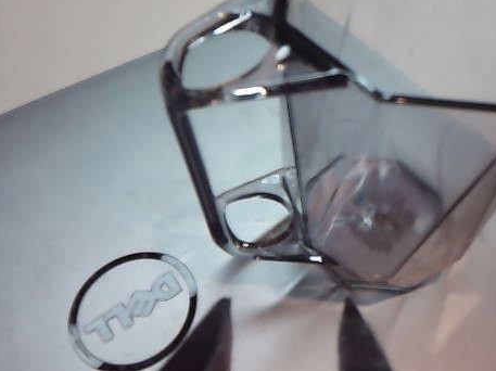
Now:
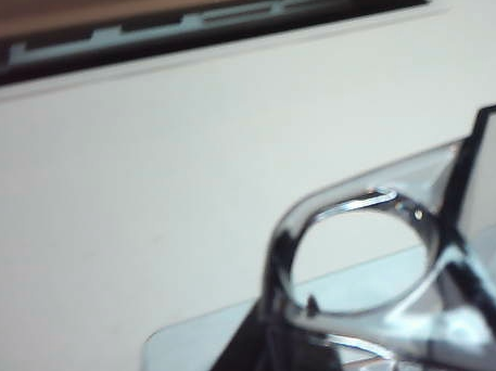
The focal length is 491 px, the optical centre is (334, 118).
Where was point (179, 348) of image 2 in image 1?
out of view
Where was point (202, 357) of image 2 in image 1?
out of view
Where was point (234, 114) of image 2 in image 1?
out of view
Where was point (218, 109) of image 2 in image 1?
out of view
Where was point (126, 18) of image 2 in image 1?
out of view
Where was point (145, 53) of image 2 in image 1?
out of view
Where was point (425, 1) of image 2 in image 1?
out of view
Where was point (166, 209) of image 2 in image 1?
out of view
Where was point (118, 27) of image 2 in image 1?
out of view
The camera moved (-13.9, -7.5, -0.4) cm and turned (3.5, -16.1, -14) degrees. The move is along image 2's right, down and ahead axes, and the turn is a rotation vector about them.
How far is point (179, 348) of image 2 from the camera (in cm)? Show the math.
In image 1: out of view, so can't triangulate
Estimated depth ≈ 20.3 cm
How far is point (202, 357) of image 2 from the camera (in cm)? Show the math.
In image 1: out of view, so can't triangulate
Estimated depth ≈ 20.1 cm
